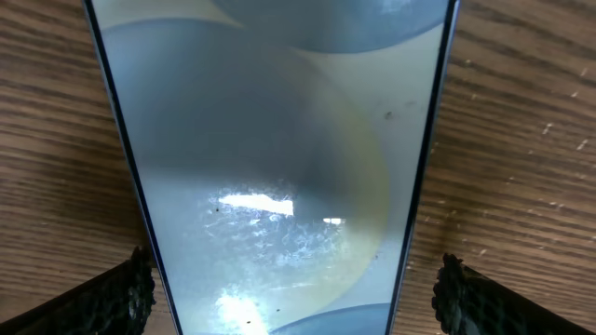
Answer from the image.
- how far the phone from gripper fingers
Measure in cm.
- 5.6 cm
